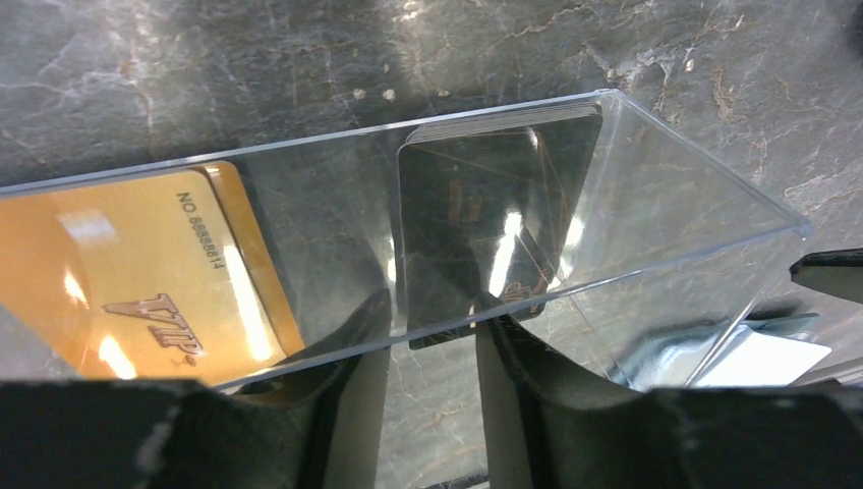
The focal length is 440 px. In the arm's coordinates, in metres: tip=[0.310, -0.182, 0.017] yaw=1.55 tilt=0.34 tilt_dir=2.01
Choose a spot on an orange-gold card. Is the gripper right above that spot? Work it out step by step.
Orange-gold card: pixel (138, 280)
Spot straight below the gripper: (423, 279)
Error right in the image ≈ -0.078 m
Error up in the image ≈ 0.032 m
Image right, in the arm's axes = (cos(yaw), sin(yaw)) = (cos(1.55), sin(1.55)) = (0.021, 1.000)
Image up, in the arm's axes = (-sin(yaw), cos(yaw)) = (-1.000, 0.021)
Move = error right * image right + error up * image up = -0.078 * (0.021, 1.000) + 0.032 * (-1.000, 0.021) = (-0.034, -0.077) m
Target = tip + move = (0.310, -0.182) + (-0.034, -0.077) = (0.276, -0.259) m
Length of the move = sqrt((-0.034)^2 + (-0.077)^2) = 0.084 m
Lined up (within 0.02 m)? 0.084 >= 0.02, so no
